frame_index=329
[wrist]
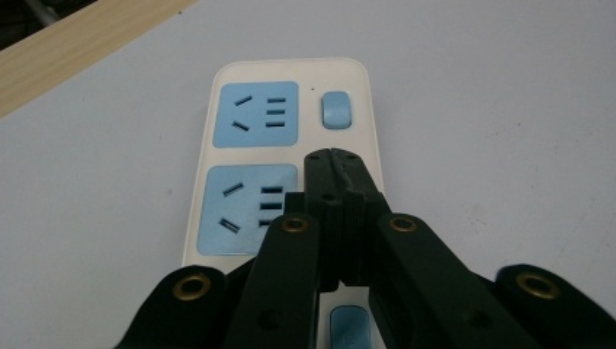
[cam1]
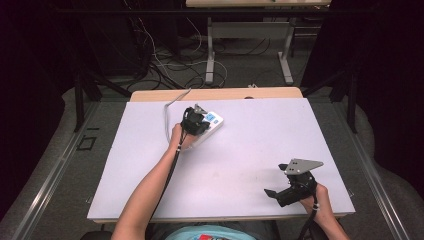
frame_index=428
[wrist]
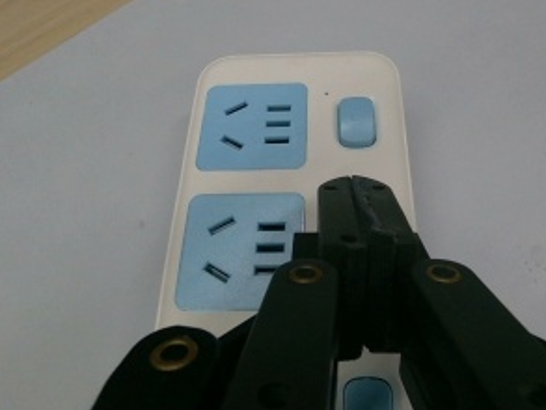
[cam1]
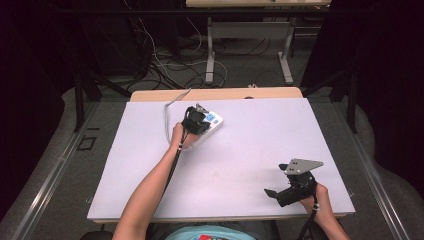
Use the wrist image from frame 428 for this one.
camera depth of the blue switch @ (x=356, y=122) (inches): 4.9
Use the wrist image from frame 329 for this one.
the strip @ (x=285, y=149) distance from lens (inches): 4.9
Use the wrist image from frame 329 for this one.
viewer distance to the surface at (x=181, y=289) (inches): 2.3
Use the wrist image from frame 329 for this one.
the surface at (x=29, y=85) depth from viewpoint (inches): 8.5
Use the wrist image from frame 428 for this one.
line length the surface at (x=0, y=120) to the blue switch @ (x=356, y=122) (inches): 6.3
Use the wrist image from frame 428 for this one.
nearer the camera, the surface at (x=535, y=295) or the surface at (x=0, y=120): surface at (x=535, y=295)
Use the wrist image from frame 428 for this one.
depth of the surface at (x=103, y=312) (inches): 5.7
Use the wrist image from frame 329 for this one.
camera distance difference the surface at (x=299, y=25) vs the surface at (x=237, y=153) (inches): 3.0
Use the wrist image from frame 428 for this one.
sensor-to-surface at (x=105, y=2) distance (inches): 9.7
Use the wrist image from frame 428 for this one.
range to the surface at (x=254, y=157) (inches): 5.0
